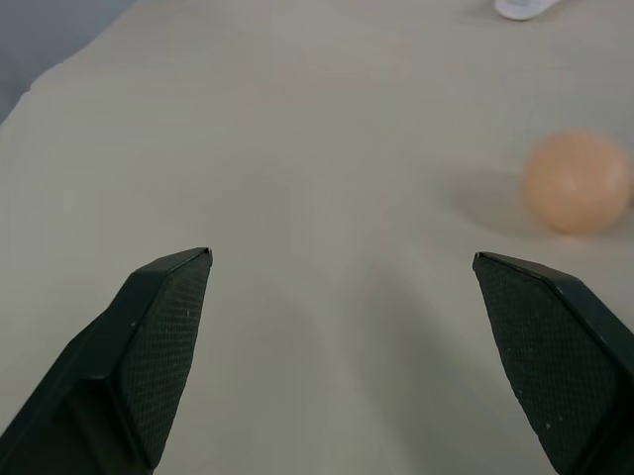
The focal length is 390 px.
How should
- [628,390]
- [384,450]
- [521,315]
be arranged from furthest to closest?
[384,450], [521,315], [628,390]

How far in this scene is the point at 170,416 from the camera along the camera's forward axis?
74 millimetres

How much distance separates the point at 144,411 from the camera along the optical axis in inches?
2.51

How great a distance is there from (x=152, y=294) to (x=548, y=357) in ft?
0.238

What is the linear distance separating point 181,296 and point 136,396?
0.024 metres

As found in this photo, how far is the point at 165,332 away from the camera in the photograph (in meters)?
0.072

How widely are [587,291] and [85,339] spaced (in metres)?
0.087

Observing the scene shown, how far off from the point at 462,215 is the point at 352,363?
0.088m

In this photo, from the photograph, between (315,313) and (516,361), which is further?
(315,313)

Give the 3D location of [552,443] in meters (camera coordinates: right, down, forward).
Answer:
(0.043, 0.037, 0.069)

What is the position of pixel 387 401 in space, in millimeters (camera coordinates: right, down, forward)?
(22, 48, 115)

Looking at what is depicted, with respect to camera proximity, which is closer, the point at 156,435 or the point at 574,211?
the point at 156,435

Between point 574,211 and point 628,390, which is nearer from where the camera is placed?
point 628,390

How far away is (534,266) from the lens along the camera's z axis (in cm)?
8.3

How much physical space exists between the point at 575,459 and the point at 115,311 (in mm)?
80

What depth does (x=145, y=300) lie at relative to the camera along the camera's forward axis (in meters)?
0.068

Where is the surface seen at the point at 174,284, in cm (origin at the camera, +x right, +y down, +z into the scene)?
(-2.8, 0.9, 7.7)

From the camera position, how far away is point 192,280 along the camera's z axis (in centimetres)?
8.9

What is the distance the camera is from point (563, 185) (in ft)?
0.517

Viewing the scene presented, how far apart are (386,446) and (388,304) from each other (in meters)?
0.051

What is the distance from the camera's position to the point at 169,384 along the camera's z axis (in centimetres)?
7.3

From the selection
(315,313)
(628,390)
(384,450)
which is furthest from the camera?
(315,313)

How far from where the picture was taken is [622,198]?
0.142 meters
